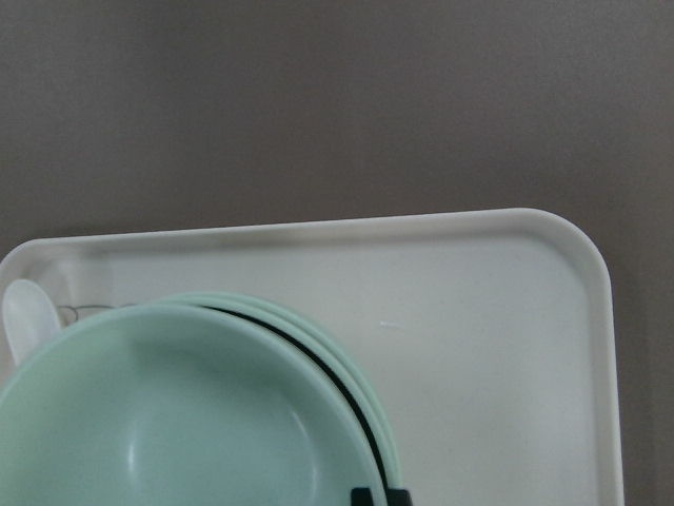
[request] Where along the depth axis is the top green bowl near (158,422), counting from the camera?
[reply] 19.5 cm.
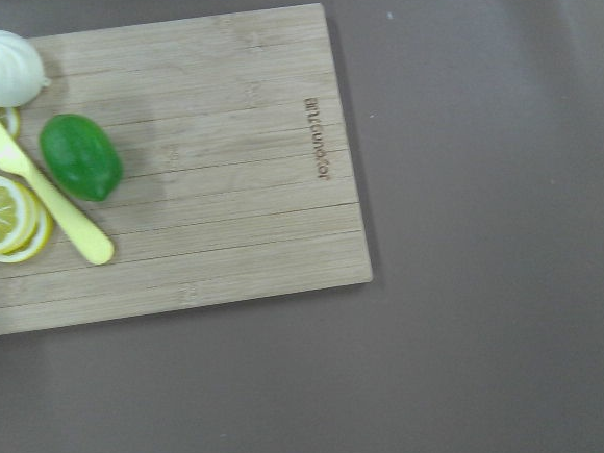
[request] Where along the depth axis is the point at (337,326), counting from the camera?
[reply] 39.0 cm.
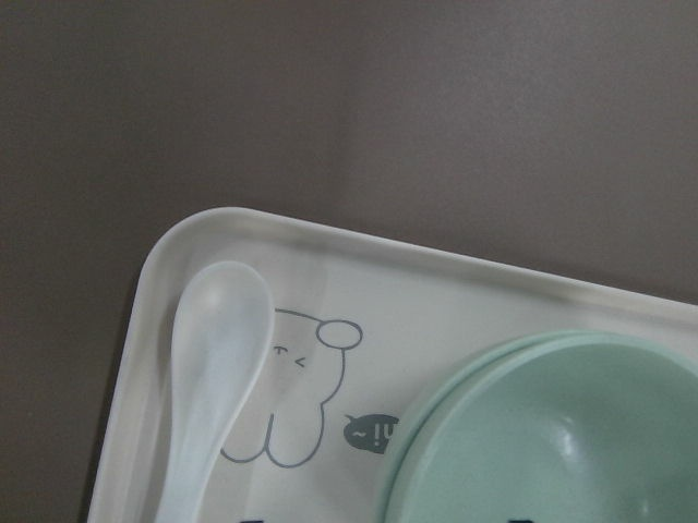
[request] Where along the depth axis is the point at (322,69), counting from the camera?
[reply] 21.4 cm.
